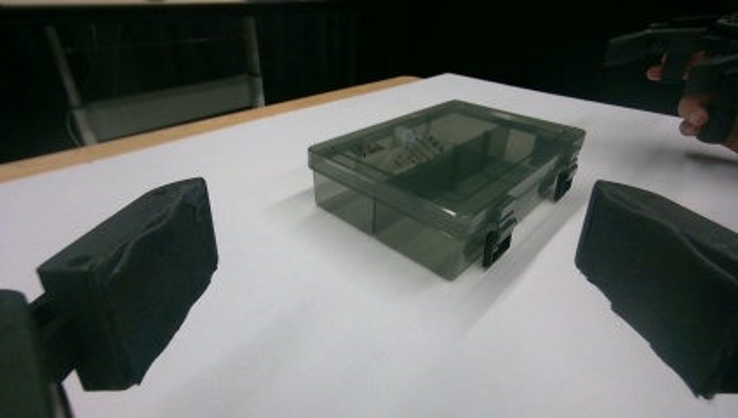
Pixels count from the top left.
The nearer to the camera, of point (x=547, y=326) and the box at (x=448, y=178), is point (x=547, y=326).
The direct distance between point (x=610, y=58) and the box at (x=448, y=178) works out to 23.0 cm.
Looking through the camera, point (x=100, y=180) is about 31.9 cm away.
Point (x=420, y=345) and point (x=108, y=40) differ in depth, and the closer of them is point (x=420, y=345).
Measured from the camera, point (x=301, y=58) is 219.9 cm away.
The distance between the lens and point (x=333, y=77) is 239.1 cm.
